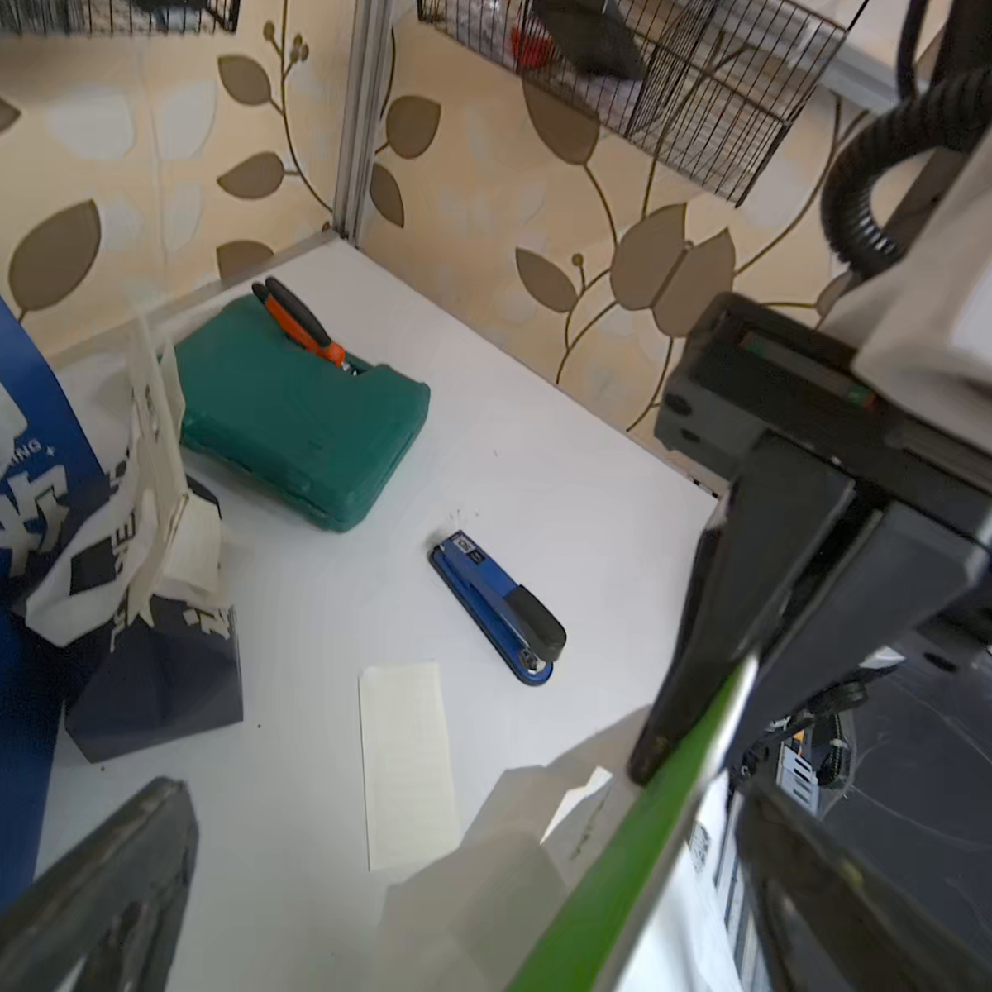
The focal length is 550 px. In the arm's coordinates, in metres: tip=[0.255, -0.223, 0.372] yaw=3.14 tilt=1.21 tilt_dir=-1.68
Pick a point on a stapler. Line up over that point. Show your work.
Stapler: at (525, 631)
Going straight down, the gripper lands at: (312, 959)
Error right in the picture ≈ 0.145 m
Error up in the picture ≈ 0.214 m
Picture right, in the arm's axes = (cos(yaw), sin(yaw)) = (cos(3.14), sin(3.14)) = (-1.000, 0.002)
Picture up, in the arm's axes = (-sin(yaw), cos(yaw)) = (-0.002, -1.000)
Move = error right × picture right + error up × picture up = 0.145 × (-1.000, 0.002) + 0.214 × (-0.002, -1.000) = (-0.145, -0.214) m
Target = tip + move = (0.255, -0.223) + (-0.145, -0.214) = (0.110, -0.437) m
Distance to move = √((-0.145)² + (-0.214)²) = 0.258 m
Lined up already (within 0.02 m)? 0.258 ≥ 0.02, so no
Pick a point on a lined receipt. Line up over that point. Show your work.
Lined receipt: at (414, 828)
Going straight down, the gripper lands at: (312, 959)
Error right in the picture ≈ 0.062 m
Error up in the picture ≈ 0.073 m
Picture right, in the arm's axes = (cos(yaw), sin(yaw)) = (cos(3.14), sin(3.14)) = (-1.000, 0.002)
Picture up, in the arm's axes = (-sin(yaw), cos(yaw)) = (-0.002, -1.000)
Move = error right × picture right + error up × picture up = 0.062 × (-1.000, 0.002) + 0.073 × (-0.002, -1.000) = (-0.062, -0.073) m
Target = tip + move = (0.255, -0.223) + (-0.062, -0.073) = (0.193, -0.296) m
Distance to move = √((-0.062)² + (-0.073)²) = 0.096 m
Lined up already (within 0.02 m)? 0.096 ≥ 0.02, so no
